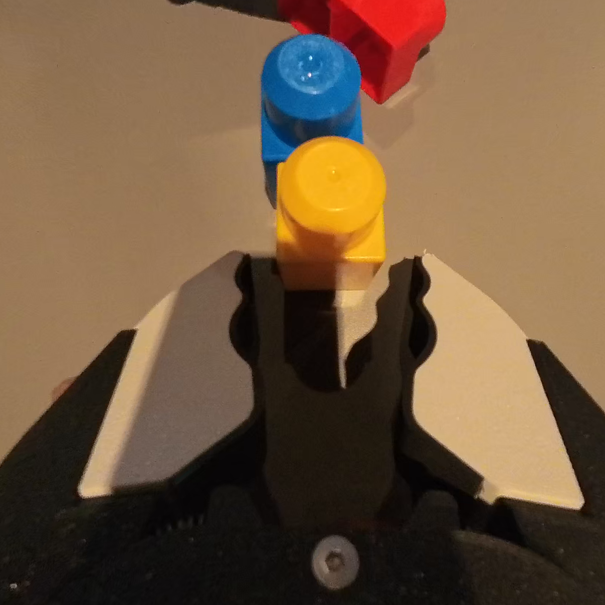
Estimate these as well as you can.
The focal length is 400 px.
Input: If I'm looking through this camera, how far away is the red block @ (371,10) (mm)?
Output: Depth: 134 millimetres.
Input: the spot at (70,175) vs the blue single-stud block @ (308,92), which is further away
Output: The farther one is the spot at (70,175).
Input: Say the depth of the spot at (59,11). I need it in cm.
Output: Estimated at 17.4 centimetres.
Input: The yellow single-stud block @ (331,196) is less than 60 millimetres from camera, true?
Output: Nope.
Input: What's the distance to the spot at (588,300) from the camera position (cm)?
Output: 14.6 centimetres from the camera.
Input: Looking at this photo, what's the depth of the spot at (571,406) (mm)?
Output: Maybe 74 millimetres.
